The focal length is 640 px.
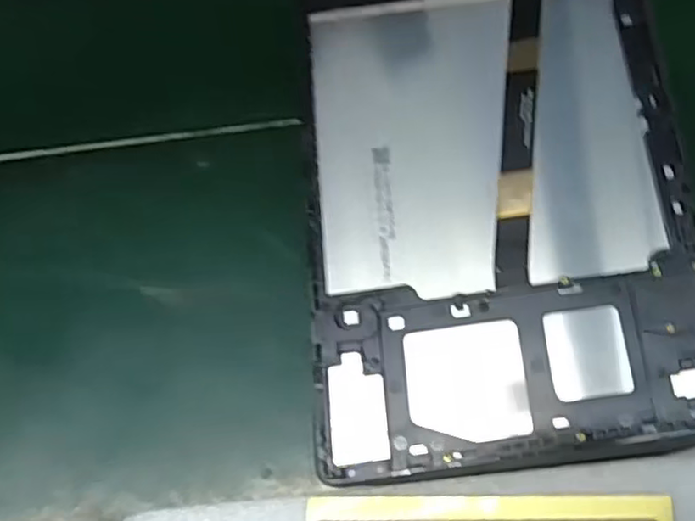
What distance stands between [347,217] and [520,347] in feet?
0.282

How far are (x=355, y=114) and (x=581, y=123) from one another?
0.094 m

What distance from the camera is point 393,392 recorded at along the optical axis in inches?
9.14

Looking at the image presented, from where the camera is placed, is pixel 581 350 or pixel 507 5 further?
pixel 507 5

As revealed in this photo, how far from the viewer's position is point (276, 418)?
0.285 metres

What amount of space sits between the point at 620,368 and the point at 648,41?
141 millimetres

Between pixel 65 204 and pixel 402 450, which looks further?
pixel 65 204

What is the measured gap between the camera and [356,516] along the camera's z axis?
250 mm

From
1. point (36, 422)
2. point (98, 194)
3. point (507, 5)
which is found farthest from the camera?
point (98, 194)

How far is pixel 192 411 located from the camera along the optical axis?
293 mm

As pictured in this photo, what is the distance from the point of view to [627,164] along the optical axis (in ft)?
0.785

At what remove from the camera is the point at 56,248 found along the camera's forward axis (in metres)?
0.339

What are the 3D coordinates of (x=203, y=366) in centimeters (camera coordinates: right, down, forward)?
(-5.9, 4.7, 29.9)

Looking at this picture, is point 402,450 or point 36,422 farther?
point 36,422

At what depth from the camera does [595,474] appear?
9.21 inches

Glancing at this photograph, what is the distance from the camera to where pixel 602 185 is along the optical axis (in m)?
0.239

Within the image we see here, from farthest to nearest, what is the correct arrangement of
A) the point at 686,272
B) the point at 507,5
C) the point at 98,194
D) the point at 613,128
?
the point at 98,194, the point at 507,5, the point at 613,128, the point at 686,272

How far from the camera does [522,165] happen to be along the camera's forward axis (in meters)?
0.249

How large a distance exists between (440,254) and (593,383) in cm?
7.5

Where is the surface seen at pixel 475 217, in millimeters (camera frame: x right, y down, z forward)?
(52, -17, 247)

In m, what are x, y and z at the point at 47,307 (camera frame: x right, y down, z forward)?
(-0.131, 0.022, 0.328)

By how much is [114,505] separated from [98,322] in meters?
0.081
